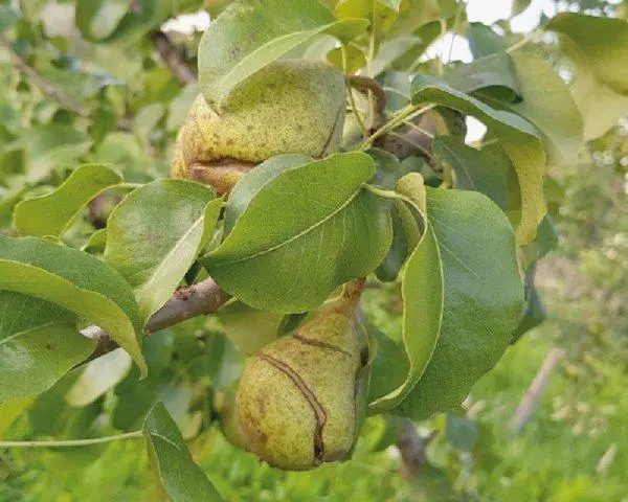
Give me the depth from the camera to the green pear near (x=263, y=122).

It's about 47.1 centimetres away.

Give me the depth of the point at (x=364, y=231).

It's about 46.4 centimetres away.

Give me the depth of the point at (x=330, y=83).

It's about 49.2 centimetres away.

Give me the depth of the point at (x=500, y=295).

It's about 44.1 centimetres away.

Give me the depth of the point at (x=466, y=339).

It's about 43.8 centimetres away.

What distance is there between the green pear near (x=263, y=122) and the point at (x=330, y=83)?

I'd say 3.7 centimetres.

